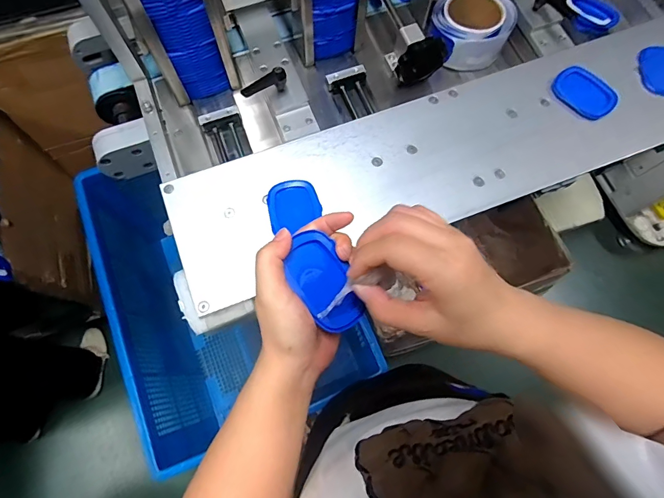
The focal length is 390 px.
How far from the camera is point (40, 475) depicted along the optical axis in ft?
4.003

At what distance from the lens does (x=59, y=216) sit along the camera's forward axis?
0.984 m

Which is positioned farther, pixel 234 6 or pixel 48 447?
pixel 48 447

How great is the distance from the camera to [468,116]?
1.738 feet

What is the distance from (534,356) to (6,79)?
42.06 inches

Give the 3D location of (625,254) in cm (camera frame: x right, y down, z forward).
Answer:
(110.8, 2.2, 150.5)

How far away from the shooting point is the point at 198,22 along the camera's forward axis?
47.0 centimetres

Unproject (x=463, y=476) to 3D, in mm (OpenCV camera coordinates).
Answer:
(75, 130, 225)

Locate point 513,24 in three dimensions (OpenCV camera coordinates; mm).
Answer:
(265, -329, 578)

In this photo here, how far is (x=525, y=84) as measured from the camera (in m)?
0.544

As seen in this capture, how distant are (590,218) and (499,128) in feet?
3.262

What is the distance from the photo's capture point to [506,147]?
52.5cm

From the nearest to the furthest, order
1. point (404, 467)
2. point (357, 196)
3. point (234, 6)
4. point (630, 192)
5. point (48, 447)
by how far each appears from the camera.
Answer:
point (404, 467) → point (357, 196) → point (234, 6) → point (48, 447) → point (630, 192)

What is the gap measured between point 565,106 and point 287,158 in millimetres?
380

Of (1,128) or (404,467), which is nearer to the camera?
(404,467)

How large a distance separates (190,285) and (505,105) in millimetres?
476

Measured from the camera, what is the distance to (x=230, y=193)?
492 millimetres

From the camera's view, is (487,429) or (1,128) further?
(1,128)

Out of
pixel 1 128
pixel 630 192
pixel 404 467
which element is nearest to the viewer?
pixel 404 467

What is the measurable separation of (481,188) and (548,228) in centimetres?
73.5

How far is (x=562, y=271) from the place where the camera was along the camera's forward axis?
107.6cm

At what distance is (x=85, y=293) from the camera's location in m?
1.015

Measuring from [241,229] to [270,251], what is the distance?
0.210 metres
